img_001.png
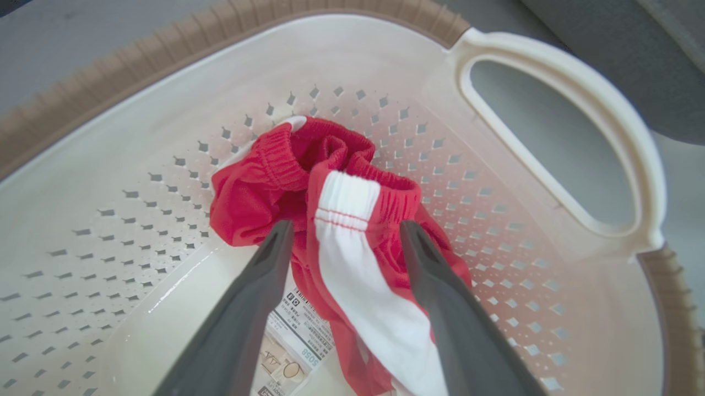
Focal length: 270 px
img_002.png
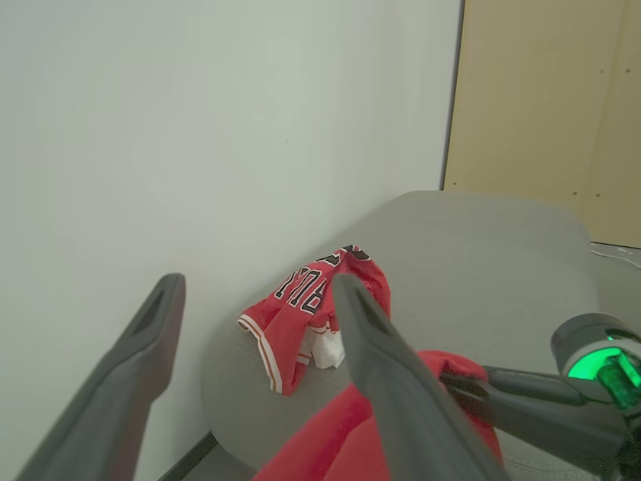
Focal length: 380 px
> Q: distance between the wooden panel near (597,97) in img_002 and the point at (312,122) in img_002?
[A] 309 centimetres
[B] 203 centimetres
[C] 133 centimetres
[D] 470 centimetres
[C]
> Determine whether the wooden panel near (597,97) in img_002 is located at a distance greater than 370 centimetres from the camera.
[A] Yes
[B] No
[B]
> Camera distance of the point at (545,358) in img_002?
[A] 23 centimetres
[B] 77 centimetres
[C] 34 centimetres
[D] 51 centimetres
[D]
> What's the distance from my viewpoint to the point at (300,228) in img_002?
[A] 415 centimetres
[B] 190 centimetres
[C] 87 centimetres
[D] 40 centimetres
[C]
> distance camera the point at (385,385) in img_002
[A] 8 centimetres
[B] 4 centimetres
[A]
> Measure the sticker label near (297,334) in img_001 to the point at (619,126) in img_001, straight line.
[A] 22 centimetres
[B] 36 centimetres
[A]
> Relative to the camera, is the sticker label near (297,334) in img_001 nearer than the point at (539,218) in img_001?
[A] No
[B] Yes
[A]
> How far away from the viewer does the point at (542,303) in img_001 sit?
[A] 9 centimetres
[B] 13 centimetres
[B]
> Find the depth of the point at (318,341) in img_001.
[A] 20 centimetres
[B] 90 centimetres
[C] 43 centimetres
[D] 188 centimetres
[A]
